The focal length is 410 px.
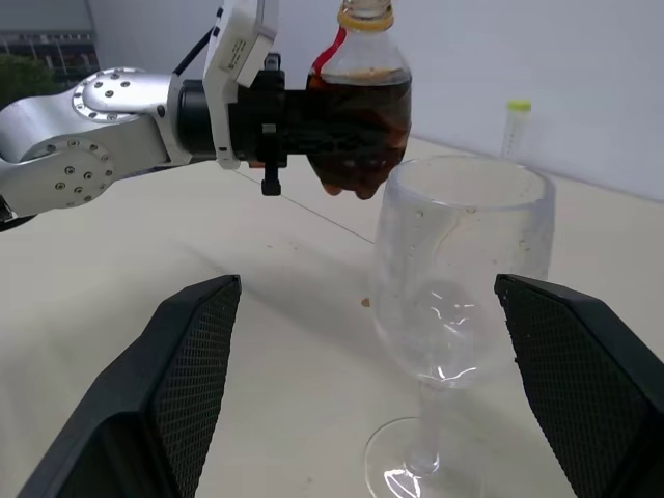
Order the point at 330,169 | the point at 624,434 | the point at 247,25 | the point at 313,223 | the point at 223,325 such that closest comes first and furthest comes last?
the point at 624,434 < the point at 223,325 < the point at 247,25 < the point at 330,169 < the point at 313,223

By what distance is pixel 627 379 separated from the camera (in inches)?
2.38

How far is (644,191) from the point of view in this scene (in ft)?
1.815

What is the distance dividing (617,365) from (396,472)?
0.628ft

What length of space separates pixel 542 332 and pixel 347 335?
23.2cm

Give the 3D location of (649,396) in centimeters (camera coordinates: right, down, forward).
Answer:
(4.6, 2.1, 5.7)

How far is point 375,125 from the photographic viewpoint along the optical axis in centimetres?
24.8

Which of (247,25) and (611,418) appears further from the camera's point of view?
(247,25)

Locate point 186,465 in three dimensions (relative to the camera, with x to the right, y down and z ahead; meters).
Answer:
(-0.024, 0.035, 0.067)

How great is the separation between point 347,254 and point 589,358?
35.4cm

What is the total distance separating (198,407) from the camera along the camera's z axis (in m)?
0.072

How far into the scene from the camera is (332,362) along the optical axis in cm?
28.8

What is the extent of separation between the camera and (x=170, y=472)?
62 mm

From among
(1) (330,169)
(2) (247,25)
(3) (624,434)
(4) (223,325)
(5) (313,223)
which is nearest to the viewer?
(3) (624,434)

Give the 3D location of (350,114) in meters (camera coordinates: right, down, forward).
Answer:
(0.013, -0.083, 0.245)

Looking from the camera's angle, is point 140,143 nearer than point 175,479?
No

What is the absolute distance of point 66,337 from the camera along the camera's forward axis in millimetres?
319

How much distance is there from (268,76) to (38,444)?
0.264 metres

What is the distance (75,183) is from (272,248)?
21.1cm

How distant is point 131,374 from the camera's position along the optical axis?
2.38 inches

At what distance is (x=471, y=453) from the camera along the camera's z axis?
23.0 centimetres

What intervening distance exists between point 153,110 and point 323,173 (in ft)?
0.379

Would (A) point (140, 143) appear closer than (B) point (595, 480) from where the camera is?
No
